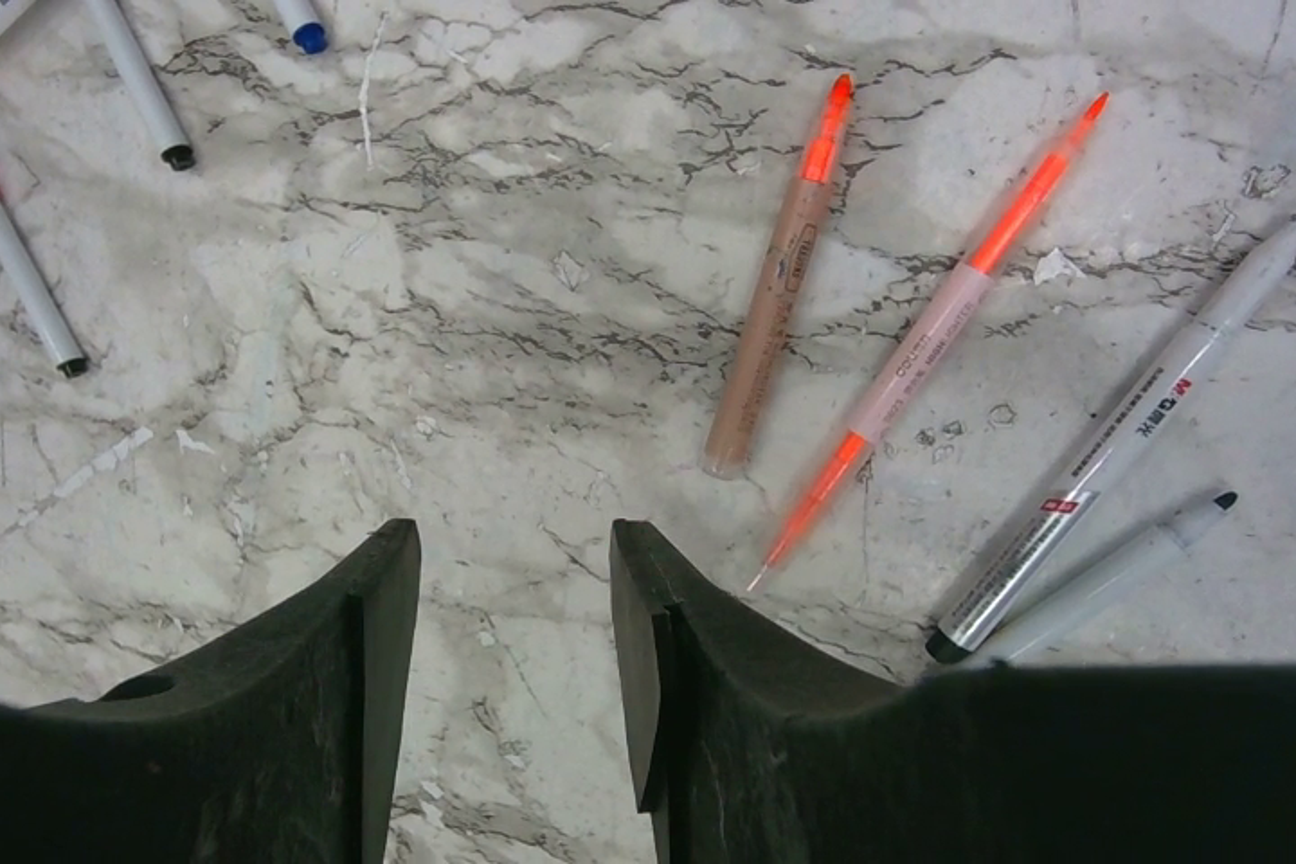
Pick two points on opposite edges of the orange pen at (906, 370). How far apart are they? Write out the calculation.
Physical size ≈ 14.9 cm
Opposite edges: (752, 588), (1103, 94)
Apparent size = √((1103 − 752)² + (588 − 94)²) = 606 px
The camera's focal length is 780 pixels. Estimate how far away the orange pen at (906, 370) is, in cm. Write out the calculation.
Distance = focal length × physical size ÷ apparent size = 780 × 14.9 ÷ 606 = 19.2 cm
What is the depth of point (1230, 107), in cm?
17.1
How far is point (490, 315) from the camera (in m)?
0.24
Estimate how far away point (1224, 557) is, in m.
0.19
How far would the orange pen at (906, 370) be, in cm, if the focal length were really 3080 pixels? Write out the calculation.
Distance = focal length × physical size ÷ apparent size = 3080 × 14.9 ÷ 606 = 75.7 cm
